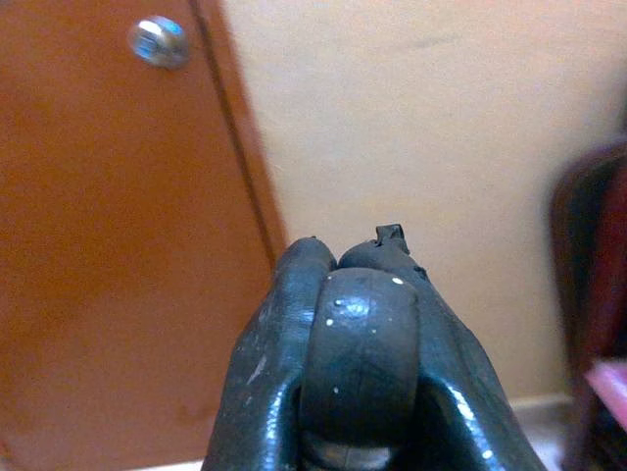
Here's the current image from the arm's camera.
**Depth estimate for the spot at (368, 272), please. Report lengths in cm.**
6.5

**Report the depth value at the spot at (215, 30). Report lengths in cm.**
50.6

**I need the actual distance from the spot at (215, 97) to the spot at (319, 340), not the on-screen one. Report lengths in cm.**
55.1

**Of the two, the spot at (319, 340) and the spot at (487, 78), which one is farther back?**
spot at (487, 78)

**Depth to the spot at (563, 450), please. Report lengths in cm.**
84.3

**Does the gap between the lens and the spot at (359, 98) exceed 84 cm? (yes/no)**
no

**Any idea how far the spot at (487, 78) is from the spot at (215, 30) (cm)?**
36.5

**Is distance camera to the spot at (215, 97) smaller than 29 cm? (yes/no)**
no

